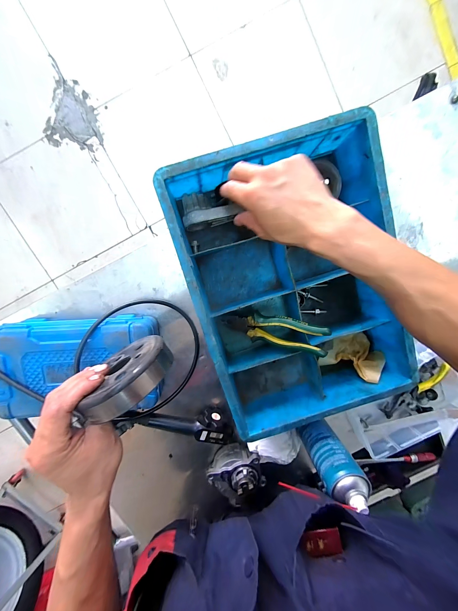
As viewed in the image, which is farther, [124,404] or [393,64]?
[393,64]

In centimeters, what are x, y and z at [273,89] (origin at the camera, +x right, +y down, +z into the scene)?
(21.7, -105.8, 111.1)

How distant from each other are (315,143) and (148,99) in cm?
118.7

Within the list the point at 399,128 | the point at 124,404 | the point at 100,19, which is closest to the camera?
the point at 124,404

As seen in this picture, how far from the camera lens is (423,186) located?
430mm

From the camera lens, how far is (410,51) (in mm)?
1053

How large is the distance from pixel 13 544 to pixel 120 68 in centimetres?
226.9

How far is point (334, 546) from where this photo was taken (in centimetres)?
24.9

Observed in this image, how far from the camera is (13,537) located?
106.3cm

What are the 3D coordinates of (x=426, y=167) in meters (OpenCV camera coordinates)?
(0.365, -0.254, 0.418)

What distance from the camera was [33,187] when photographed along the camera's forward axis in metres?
1.09

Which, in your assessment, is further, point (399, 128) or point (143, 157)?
point (143, 157)

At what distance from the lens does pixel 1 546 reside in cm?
102.0

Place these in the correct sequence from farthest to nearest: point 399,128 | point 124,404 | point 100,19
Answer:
point 100,19
point 399,128
point 124,404

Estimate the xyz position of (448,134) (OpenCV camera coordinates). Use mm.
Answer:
(387, -301, 399)

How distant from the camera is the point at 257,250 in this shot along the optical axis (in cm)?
41.8

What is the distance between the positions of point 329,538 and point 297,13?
1821 millimetres

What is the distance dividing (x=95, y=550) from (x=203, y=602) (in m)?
0.13

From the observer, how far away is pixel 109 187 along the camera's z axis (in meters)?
1.14

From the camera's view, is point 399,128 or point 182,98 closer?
point 399,128

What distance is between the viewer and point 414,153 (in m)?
0.41

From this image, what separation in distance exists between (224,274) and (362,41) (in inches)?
59.15

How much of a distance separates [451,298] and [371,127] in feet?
0.82
